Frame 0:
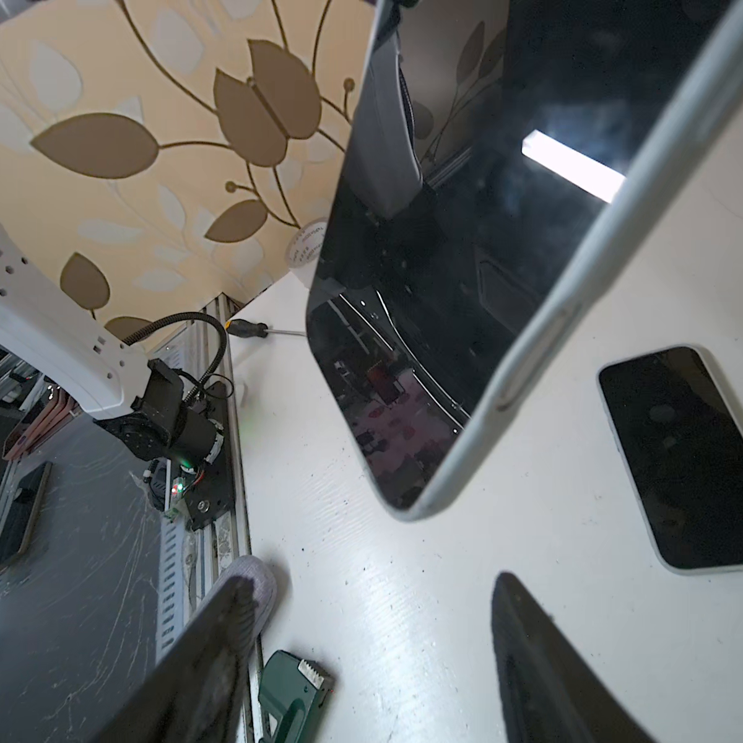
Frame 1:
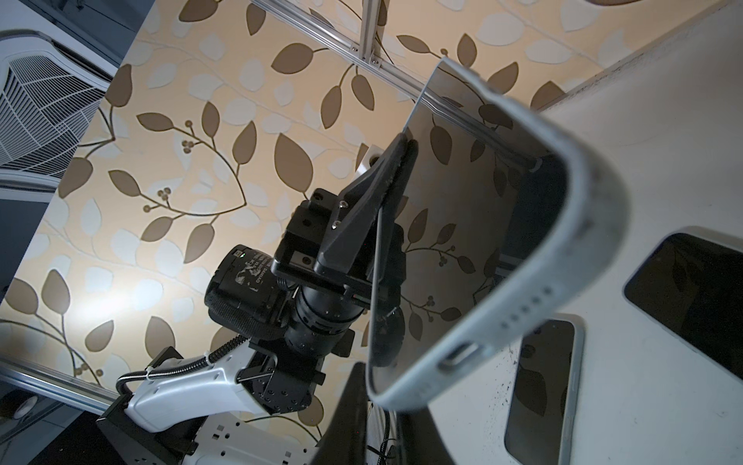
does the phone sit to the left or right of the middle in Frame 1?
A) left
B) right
B) right
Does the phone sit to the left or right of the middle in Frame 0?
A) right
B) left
A) right
